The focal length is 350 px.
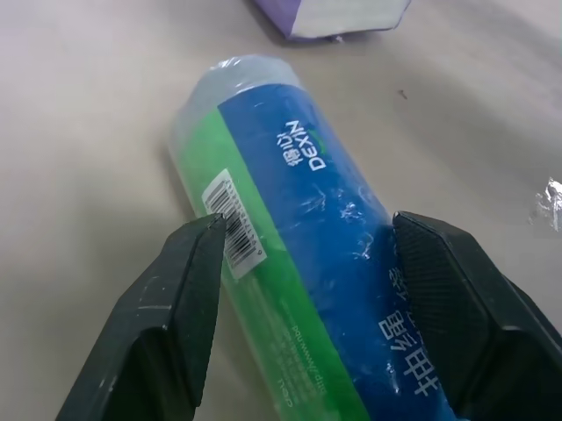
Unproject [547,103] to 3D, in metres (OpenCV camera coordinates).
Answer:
(0.203, -0.083, 0.260)

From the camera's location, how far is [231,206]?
0.106 metres

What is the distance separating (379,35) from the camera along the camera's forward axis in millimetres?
242

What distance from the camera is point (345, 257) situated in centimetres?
9.1

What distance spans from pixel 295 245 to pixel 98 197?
0.076 m

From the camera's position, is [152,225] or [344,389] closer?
[344,389]

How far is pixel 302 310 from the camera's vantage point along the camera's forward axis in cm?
8.9

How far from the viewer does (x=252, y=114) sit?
0.111m

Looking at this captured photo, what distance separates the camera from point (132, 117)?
14.5cm

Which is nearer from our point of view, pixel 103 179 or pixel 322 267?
pixel 322 267

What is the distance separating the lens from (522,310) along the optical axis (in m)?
0.061

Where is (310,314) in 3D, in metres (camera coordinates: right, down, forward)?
(0.007, 0.026, 0.088)

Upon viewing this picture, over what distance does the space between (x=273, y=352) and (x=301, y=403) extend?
0.014m

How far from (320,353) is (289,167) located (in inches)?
2.04

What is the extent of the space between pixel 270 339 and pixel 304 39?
18.1cm

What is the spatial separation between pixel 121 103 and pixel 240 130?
0.071 m

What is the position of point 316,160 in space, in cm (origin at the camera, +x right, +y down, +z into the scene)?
(1.1, -1.6, 10.6)

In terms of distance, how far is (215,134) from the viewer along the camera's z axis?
0.370 ft

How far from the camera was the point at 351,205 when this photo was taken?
99 millimetres

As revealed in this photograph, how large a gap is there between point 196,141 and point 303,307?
67 millimetres
